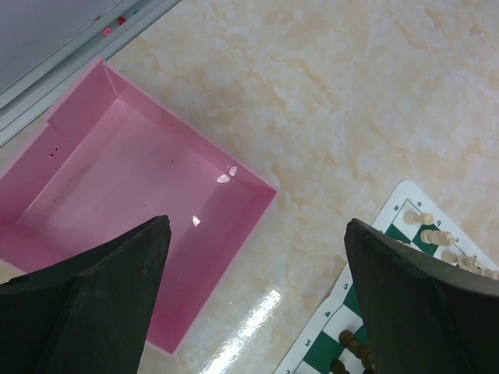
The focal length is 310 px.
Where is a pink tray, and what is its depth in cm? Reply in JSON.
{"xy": [117, 179], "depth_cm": 27.7}
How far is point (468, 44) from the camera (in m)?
0.406
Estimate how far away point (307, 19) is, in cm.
34.1
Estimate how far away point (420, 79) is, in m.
0.381
